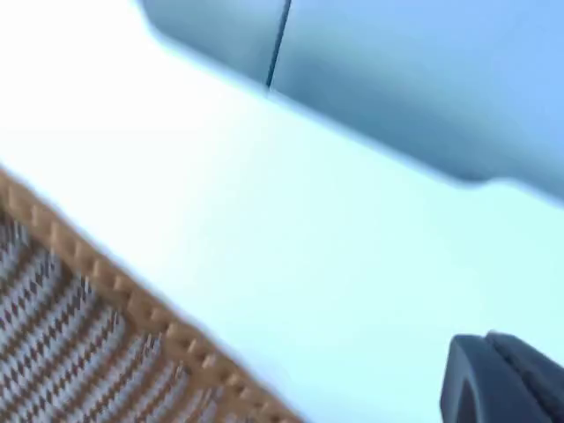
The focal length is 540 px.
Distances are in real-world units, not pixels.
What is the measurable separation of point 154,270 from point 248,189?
11.9cm

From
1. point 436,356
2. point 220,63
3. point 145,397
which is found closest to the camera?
point 145,397

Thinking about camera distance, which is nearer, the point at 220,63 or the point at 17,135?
the point at 17,135

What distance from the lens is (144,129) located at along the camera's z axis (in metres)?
0.525

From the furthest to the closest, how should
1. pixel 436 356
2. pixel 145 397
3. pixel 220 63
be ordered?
pixel 220 63 > pixel 436 356 > pixel 145 397

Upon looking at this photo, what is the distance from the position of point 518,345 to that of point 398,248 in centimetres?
42.3

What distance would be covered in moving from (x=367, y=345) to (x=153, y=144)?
10.90 inches

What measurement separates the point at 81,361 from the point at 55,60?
30.3 cm

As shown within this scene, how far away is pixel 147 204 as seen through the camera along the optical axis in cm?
50.0

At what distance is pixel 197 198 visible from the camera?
1.678ft

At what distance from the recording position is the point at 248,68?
62.0 centimetres

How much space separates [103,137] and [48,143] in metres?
0.049

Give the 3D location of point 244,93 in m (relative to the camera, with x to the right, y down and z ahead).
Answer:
(-0.038, -0.139, 0.560)

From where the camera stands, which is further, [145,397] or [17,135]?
[17,135]

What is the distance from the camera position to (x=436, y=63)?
0.506 metres

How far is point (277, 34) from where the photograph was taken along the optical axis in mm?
557

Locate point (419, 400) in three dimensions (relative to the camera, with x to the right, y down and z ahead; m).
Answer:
(0.123, 0.155, 0.483)

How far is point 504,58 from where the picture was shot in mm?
472

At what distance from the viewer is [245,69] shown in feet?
2.047

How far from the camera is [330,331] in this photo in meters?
0.490

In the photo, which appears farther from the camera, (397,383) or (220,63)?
(220,63)

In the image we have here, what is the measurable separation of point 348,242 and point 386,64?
0.591 feet

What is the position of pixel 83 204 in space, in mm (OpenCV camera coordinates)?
(-180, -21, 492)
